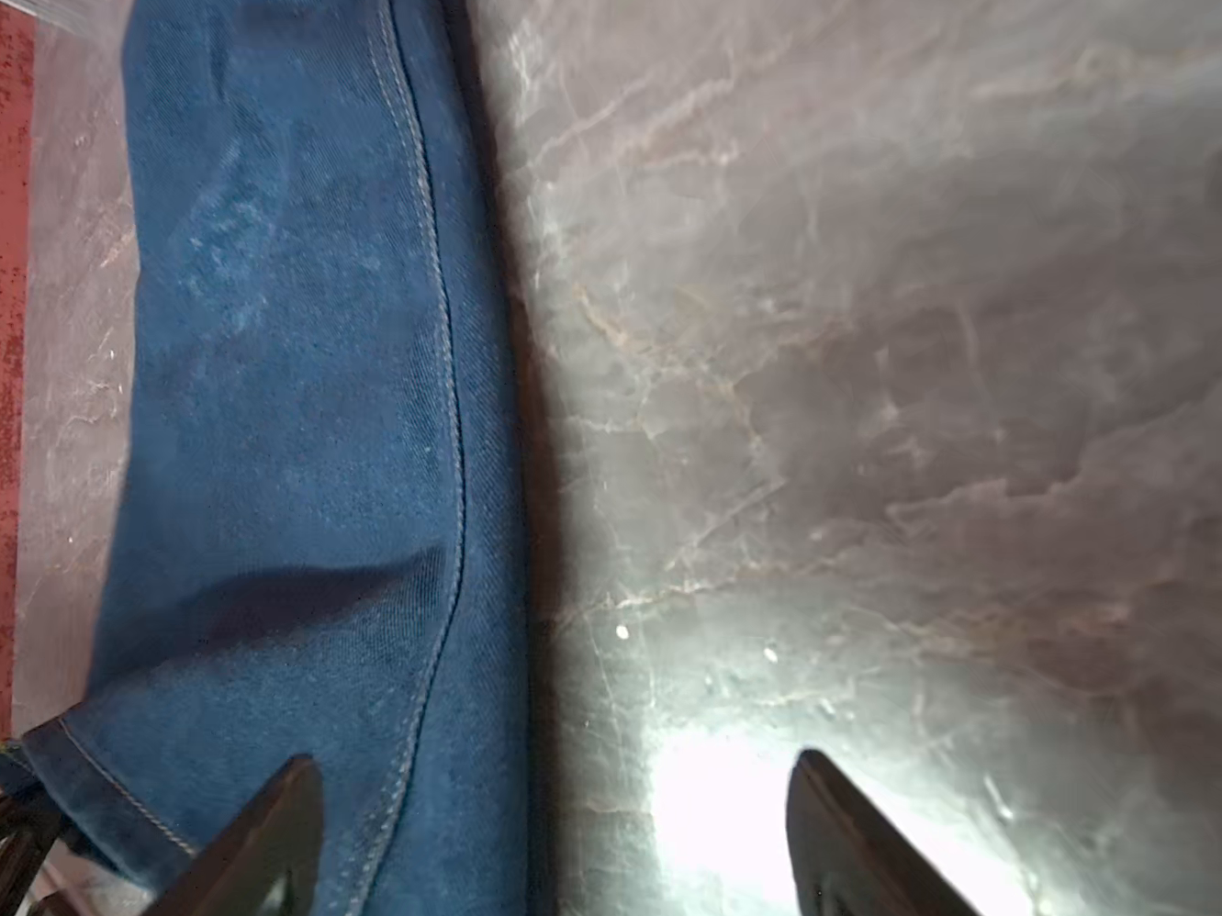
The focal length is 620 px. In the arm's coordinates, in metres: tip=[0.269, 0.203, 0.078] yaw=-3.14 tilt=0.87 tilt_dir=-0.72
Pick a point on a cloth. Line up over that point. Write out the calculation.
Cloth: pixel (273, 197)
Where the gripper would land: (725, 685)
Offset right in the image ≈ -0.155 m
Offset up in the image ≈ 0.141 m
Image right, in the arm's axes = (cos(yaw), sin(yaw)) = (cos(-3.14), sin(-3.14)) = (-1.000, -0.002)
Image up, in the arm's axes = (-sin(yaw), cos(yaw)) = (0.002, -1.000)
Move = offset right × image right + offset up × image up = -0.155 × (-1.000, -0.002) + 0.141 × (0.002, -1.000) = (0.155, -0.141) m
Target = tip + move = (0.269, 0.203) + (0.155, -0.141) = (0.424, 0.062) m
Distance to move = √(0.155² + (-0.141)²) = 0.210 m
Lined up to begin with (within 0.02 m)? 0.210 ≥ 0.02, so no
